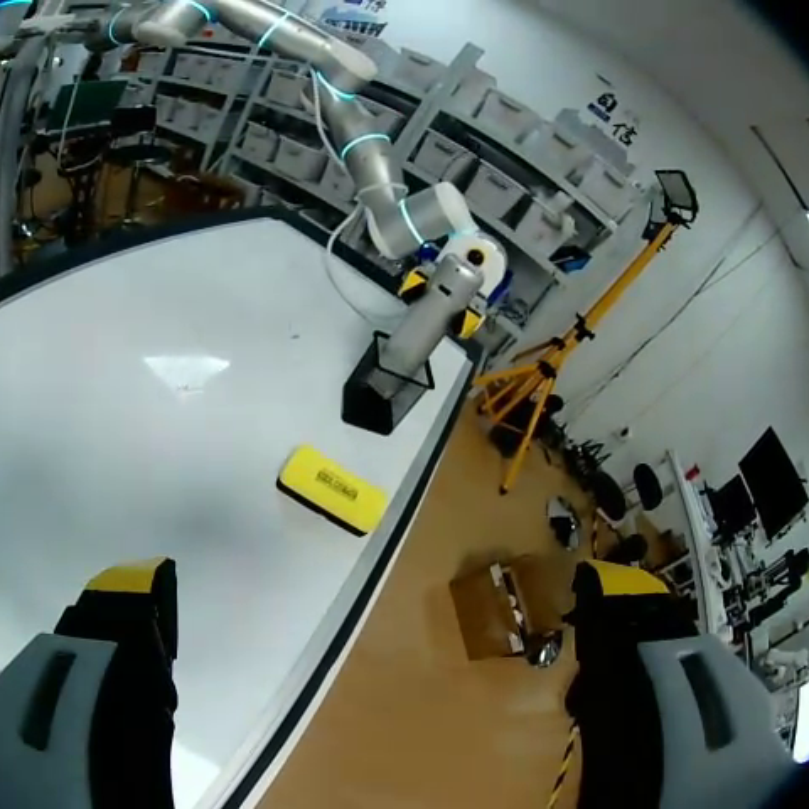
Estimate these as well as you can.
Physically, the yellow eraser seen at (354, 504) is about 111 mm in length.
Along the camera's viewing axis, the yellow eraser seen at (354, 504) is 351 mm out.
